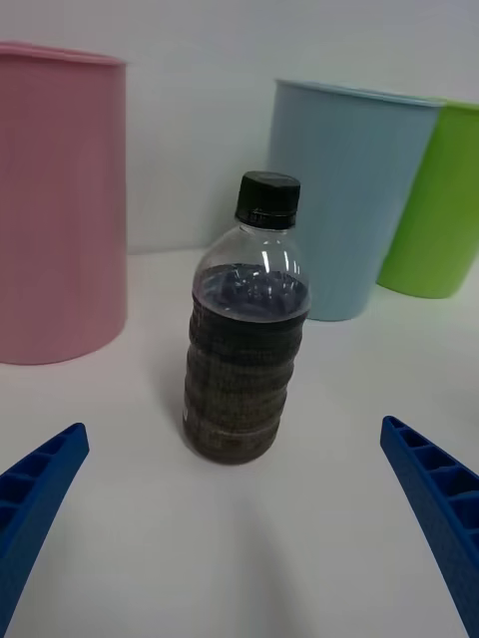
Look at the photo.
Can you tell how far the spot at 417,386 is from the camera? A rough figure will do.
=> About 36 centimetres.
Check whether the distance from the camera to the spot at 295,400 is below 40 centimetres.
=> Yes.
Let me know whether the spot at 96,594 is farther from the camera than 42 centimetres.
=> No.
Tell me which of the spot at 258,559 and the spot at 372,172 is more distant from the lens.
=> The spot at 372,172.
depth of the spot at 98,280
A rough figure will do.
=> About 32 centimetres.
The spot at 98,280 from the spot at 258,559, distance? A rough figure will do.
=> About 23 centimetres.
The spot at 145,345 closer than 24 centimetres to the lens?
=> No.
